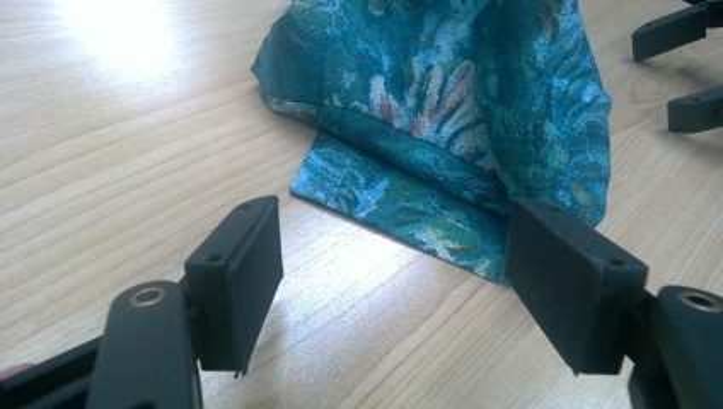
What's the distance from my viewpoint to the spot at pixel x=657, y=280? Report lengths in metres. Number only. 0.153
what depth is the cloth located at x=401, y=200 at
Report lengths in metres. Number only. 0.155
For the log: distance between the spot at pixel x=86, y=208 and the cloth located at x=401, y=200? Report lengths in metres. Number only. 0.117
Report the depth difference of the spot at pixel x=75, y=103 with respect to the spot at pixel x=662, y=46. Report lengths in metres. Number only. -0.101
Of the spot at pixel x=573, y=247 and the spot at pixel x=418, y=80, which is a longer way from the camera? spot at pixel x=418, y=80
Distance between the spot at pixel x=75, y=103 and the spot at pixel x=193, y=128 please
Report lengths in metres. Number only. 0.051
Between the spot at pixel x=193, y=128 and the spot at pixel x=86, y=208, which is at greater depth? spot at pixel x=193, y=128
